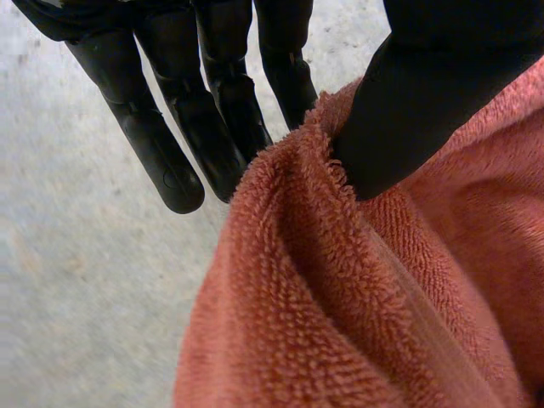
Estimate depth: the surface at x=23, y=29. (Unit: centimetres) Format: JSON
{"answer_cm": 59.3}

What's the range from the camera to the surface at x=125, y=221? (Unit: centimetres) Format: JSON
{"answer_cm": 59.7}

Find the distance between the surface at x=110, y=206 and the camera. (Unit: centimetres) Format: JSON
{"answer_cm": 59.3}

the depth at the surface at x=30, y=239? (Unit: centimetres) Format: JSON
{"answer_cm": 54.4}

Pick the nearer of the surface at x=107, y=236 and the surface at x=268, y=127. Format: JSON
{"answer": "surface at x=107, y=236"}

